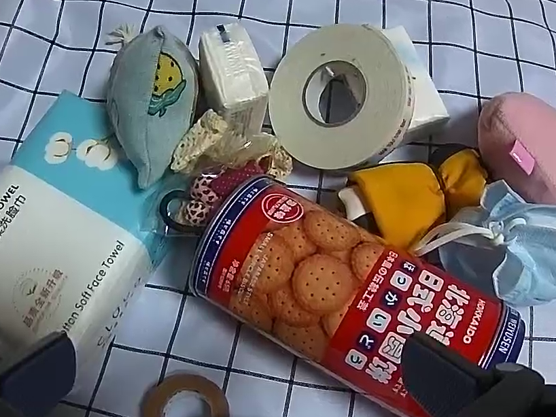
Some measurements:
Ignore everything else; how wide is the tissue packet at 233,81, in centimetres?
approx. 3.3 cm
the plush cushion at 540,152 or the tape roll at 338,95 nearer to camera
the plush cushion
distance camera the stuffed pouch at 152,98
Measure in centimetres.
approx. 22.7 cm
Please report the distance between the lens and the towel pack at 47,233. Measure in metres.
approx. 0.246 m
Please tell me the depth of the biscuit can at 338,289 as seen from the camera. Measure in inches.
approx. 8.6 in
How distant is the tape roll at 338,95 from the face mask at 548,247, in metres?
approx. 0.155 m
